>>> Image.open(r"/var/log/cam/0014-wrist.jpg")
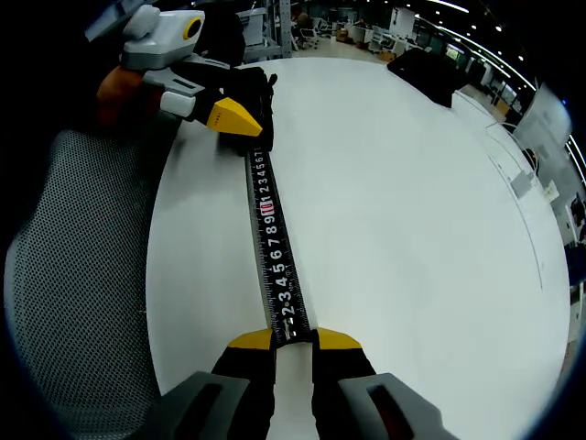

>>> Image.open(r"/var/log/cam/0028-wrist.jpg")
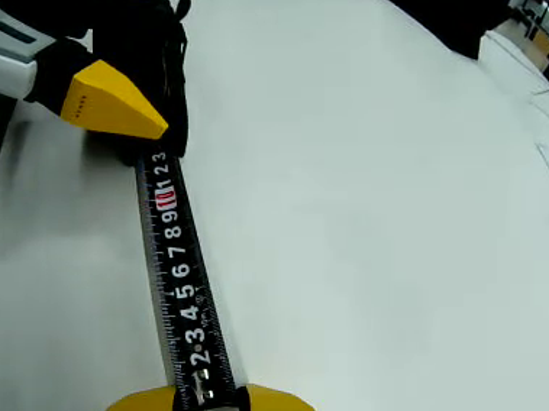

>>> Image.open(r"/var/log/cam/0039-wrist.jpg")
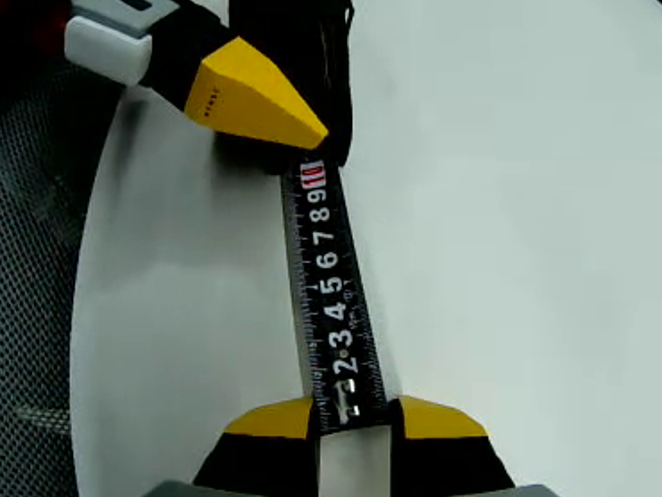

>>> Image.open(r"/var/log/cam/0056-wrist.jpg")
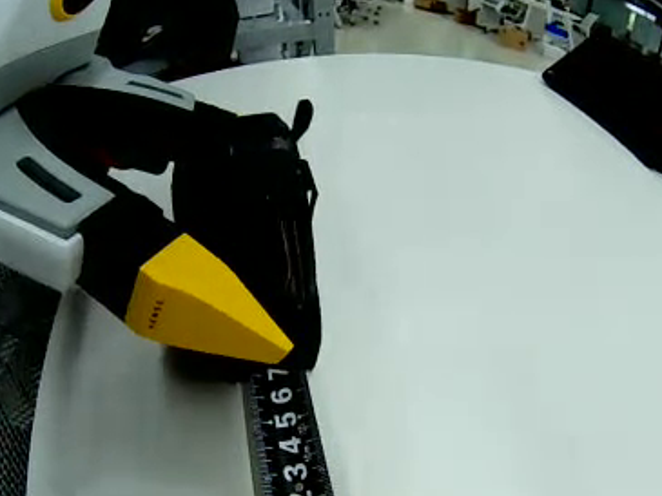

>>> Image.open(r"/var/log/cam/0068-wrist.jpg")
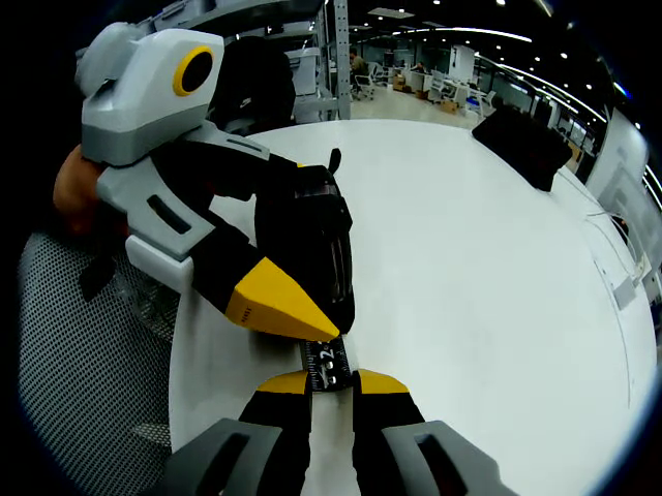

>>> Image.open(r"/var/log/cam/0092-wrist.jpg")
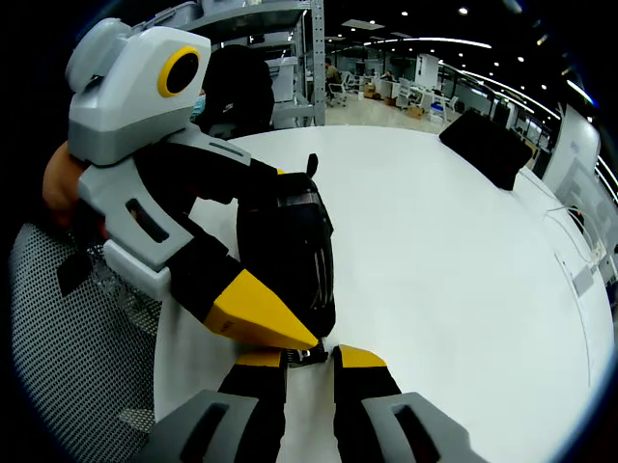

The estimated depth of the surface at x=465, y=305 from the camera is 13.5 cm.
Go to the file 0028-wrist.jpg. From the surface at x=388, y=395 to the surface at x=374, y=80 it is 24.7 cm.
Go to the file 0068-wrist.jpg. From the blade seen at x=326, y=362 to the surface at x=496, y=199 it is 29.3 cm.
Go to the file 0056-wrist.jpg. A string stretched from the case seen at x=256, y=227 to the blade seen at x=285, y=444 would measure 7.0 cm.
